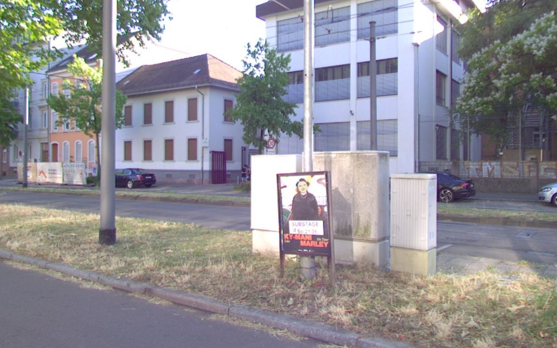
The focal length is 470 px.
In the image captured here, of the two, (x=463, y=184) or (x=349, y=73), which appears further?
(x=349, y=73)

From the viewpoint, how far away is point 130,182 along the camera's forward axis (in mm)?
34274

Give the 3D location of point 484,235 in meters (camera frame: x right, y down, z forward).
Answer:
(4.67, 1.36, 10.70)

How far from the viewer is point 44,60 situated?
33.2 feet

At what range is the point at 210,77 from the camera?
37929 millimetres

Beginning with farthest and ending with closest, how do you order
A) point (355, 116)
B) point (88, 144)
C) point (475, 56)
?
1. point (88, 144)
2. point (355, 116)
3. point (475, 56)

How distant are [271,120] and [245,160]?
46.7 ft

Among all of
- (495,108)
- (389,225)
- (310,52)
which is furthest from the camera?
(495,108)

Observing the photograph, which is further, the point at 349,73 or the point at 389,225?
the point at 349,73

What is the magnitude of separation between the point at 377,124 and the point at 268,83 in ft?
37.5

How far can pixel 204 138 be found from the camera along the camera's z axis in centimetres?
3753

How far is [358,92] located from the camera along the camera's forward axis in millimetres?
29997

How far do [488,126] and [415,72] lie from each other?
5.17 metres

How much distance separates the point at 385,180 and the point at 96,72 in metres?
36.9

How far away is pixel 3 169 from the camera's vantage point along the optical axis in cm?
5731

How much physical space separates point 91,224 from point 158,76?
120 ft

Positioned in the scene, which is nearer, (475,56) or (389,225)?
(389,225)

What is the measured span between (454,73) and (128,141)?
2878cm

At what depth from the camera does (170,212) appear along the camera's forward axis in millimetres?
16396

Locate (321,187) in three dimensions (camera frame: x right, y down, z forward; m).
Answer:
(0.45, 0.14, 4.92)

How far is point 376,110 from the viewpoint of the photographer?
16193 millimetres

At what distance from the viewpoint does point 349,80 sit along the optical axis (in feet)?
99.1

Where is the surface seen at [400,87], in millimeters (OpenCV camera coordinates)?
(7401, -5083, 28234)
